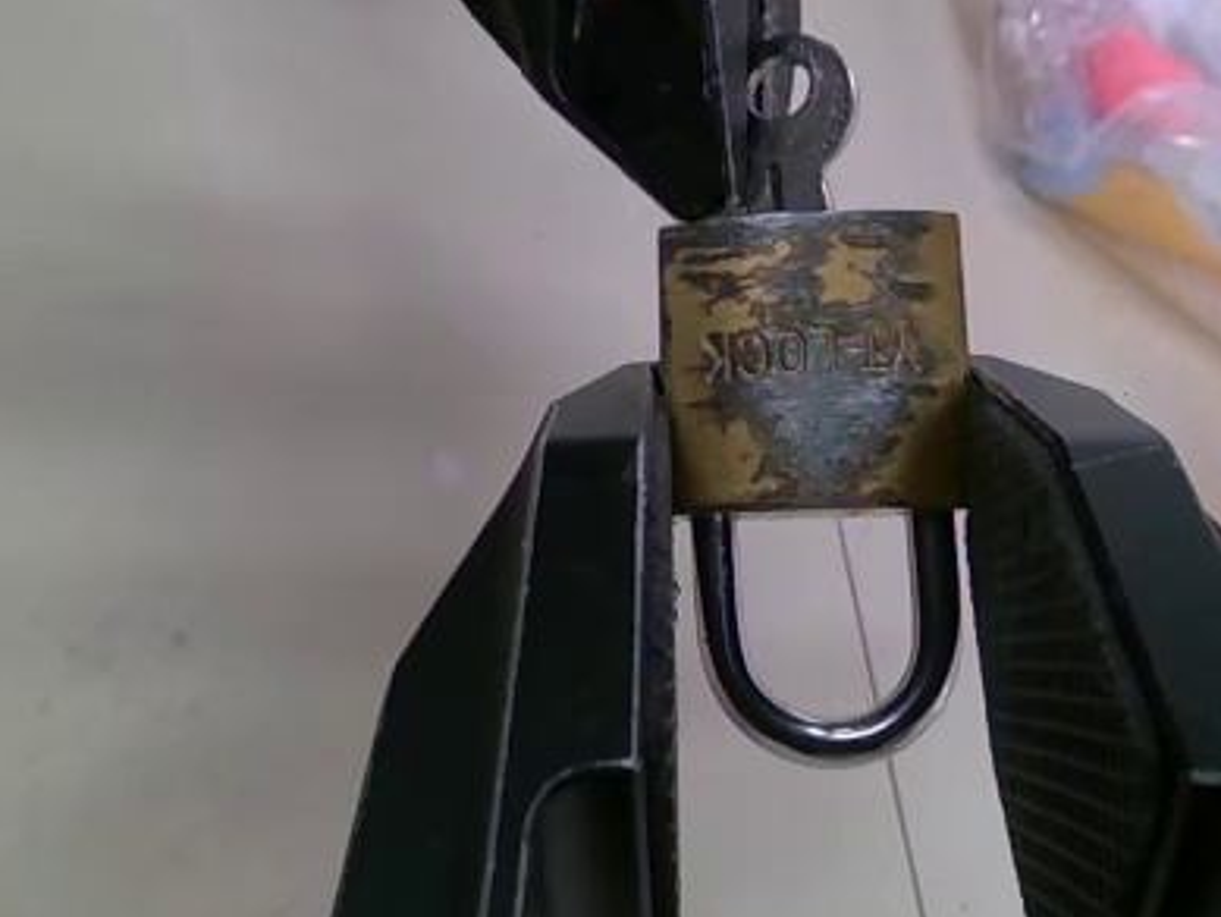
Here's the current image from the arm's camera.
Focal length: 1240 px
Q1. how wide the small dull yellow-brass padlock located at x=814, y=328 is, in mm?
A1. Approximately 24 mm.

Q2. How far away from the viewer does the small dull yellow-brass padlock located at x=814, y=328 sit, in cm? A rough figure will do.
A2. Approximately 10 cm.

